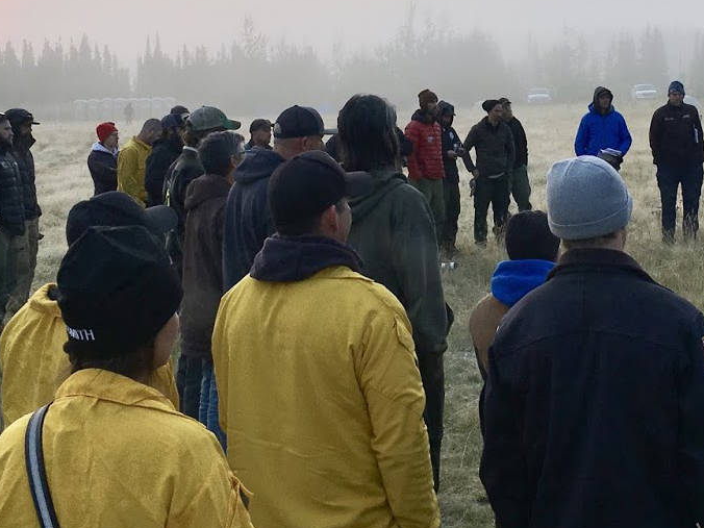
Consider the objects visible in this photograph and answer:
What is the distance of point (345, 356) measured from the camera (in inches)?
114

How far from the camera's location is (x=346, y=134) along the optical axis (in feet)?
14.0

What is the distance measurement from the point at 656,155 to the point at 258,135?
6610mm

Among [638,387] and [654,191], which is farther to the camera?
[654,191]

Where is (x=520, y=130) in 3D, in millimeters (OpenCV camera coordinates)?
(2157, -1709, 13396)

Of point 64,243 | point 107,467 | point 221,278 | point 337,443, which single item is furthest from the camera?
point 64,243

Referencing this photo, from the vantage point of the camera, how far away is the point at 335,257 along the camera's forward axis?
2974 mm

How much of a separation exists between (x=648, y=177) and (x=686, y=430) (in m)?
21.6

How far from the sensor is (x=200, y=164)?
6259 millimetres

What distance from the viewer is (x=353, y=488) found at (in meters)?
3.00

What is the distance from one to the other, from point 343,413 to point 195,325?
2525 mm

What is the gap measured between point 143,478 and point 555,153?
30549mm

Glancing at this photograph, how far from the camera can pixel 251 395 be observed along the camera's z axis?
3.04 meters

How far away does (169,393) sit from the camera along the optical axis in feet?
7.62

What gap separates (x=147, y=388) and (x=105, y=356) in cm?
10

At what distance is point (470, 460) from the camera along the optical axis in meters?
6.49

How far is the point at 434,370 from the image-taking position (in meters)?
4.36

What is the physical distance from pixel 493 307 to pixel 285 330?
0.97 m

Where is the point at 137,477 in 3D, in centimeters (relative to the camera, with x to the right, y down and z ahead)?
(-36, 36, 195)

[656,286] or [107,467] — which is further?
[656,286]

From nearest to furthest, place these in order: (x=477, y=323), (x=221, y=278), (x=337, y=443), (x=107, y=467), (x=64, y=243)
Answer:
1. (x=107, y=467)
2. (x=337, y=443)
3. (x=477, y=323)
4. (x=221, y=278)
5. (x=64, y=243)

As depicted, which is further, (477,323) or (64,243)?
(64,243)

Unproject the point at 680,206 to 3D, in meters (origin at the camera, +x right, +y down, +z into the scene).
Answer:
(5.93, -1.00, 18.52)
